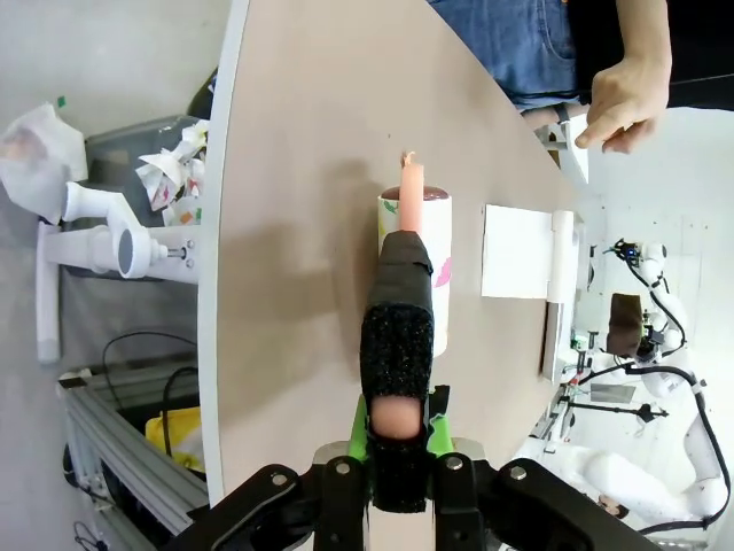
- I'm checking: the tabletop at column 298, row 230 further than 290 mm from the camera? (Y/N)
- N
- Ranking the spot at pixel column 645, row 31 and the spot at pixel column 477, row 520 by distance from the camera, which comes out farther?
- the spot at pixel column 645, row 31
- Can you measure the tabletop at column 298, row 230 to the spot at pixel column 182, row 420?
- around 853 mm
